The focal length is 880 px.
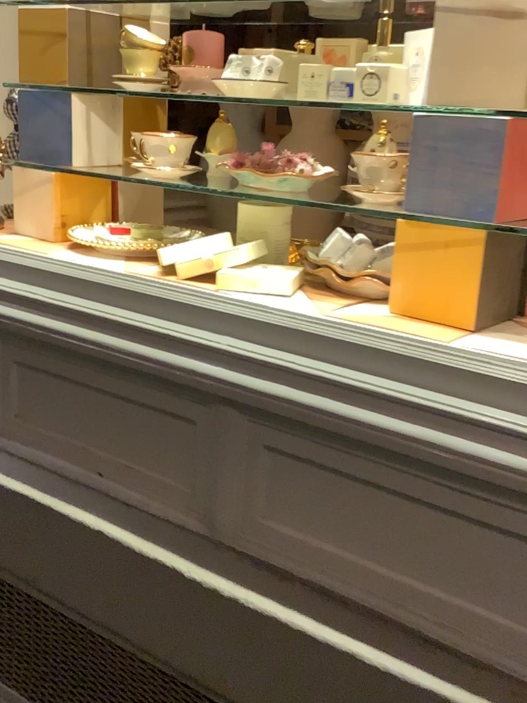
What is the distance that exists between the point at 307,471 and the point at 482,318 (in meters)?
0.33

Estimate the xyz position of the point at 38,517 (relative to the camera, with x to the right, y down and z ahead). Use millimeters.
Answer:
(-352, 259, 1391)

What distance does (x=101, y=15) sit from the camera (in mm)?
1628

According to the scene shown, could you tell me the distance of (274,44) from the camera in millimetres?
1561

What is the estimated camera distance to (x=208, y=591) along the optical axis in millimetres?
1190

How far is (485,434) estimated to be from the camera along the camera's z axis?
38.9 inches

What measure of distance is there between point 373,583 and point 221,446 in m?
0.28

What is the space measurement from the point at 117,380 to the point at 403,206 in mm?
502

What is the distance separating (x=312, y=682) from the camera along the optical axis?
112cm

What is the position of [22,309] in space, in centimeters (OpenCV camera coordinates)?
(-39, -7, 144)

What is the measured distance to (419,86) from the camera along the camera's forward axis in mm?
1343

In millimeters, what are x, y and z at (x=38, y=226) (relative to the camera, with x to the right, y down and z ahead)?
(-457, -253, 1782)

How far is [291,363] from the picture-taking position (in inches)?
44.9

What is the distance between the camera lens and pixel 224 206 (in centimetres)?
211

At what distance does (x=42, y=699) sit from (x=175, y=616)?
0.42m

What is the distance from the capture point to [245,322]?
47.3 inches

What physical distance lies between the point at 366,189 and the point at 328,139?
27cm

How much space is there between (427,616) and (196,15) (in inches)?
45.2
